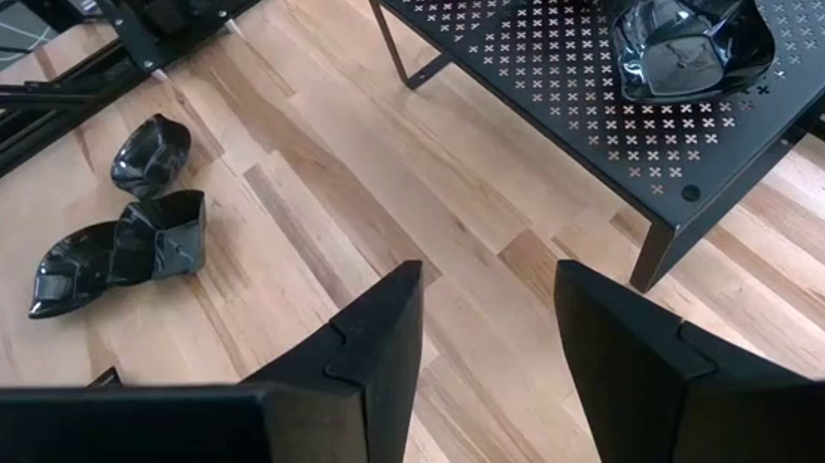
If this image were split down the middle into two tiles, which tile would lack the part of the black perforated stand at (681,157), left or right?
left
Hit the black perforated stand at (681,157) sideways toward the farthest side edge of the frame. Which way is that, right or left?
left
